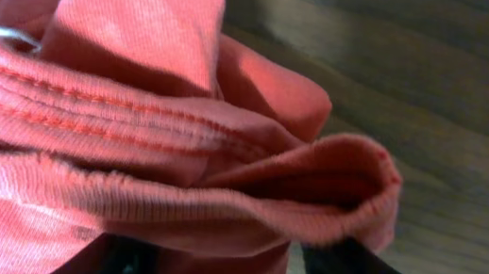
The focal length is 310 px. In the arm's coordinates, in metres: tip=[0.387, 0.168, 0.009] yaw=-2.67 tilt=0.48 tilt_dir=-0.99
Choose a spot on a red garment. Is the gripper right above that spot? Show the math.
Red garment: at (132, 134)
Going straight down, the gripper lands at: (220, 234)
Offset right in the picture ≈ -0.019 m
Offset up in the picture ≈ 0.031 m
Picture right, in the arm's axes = (cos(yaw), sin(yaw)) = (cos(-2.67), sin(-2.67)) = (-0.891, -0.454)
Picture up, in the arm's axes = (-sin(yaw), cos(yaw)) = (0.454, -0.891)
Move = offset right · picture right + offset up · picture up = -0.019 · (-0.891, -0.454) + 0.031 · (0.454, -0.891) = (0.031, -0.019) m
Goal = tip + move = (0.387, 0.168) + (0.031, -0.019) = (0.418, 0.149) m
Distance to move = √(0.031² + (-0.019)²) = 0.036 m
Lined up (within 0.02 m)? 0.036 ≥ 0.02, so no
